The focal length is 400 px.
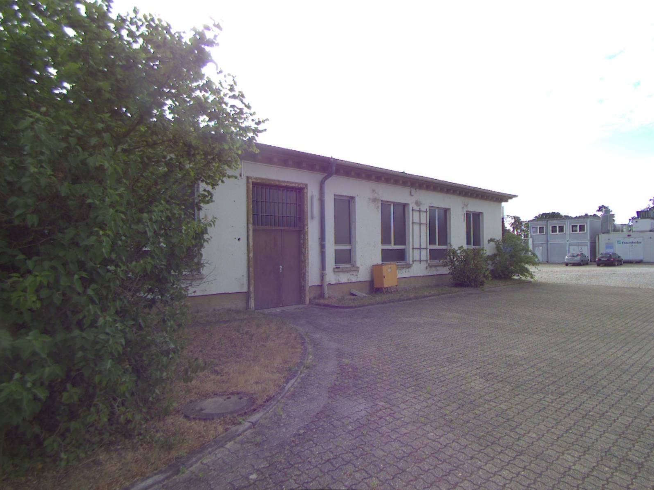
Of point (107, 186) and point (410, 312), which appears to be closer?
point (107, 186)

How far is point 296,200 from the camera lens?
11.7 metres

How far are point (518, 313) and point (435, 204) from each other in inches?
296

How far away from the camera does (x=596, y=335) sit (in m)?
7.40

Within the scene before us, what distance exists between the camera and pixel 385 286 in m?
14.3

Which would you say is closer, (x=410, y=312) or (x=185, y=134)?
(x=185, y=134)

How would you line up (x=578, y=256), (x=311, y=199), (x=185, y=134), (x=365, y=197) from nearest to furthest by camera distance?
(x=185, y=134) < (x=311, y=199) < (x=365, y=197) < (x=578, y=256)

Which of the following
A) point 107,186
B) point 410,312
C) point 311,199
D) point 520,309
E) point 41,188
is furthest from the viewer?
point 311,199

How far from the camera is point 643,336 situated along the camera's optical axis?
7185mm

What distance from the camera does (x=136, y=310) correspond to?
4.63m

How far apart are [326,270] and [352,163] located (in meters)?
3.25

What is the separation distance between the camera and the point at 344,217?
46.8ft

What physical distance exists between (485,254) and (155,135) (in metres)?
17.8

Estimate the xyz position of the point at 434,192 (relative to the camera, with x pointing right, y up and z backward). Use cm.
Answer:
(440, 208, -1651)

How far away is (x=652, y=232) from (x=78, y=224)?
60425 mm

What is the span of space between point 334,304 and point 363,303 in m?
0.86

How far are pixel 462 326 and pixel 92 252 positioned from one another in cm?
722

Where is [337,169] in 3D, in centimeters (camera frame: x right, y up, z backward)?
(31, 224, -1244)

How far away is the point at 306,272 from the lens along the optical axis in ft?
38.9

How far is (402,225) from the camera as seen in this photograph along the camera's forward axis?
609 inches

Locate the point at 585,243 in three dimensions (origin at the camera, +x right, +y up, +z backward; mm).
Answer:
(33353, 202, -51866)

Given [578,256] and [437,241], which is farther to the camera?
[578,256]

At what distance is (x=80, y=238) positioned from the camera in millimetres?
3100
